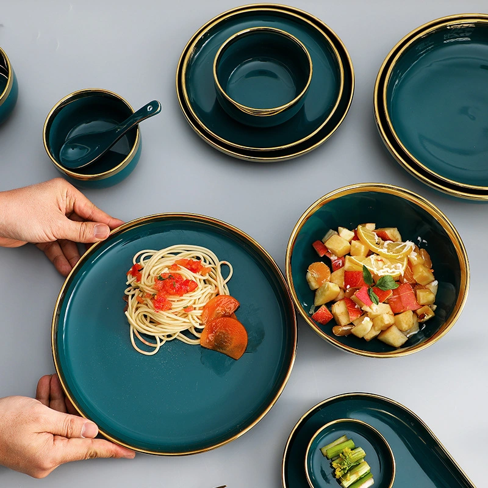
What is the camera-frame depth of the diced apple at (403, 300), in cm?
95.7
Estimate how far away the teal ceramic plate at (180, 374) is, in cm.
96.0
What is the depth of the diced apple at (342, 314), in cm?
95.5
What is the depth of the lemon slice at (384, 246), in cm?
96.9
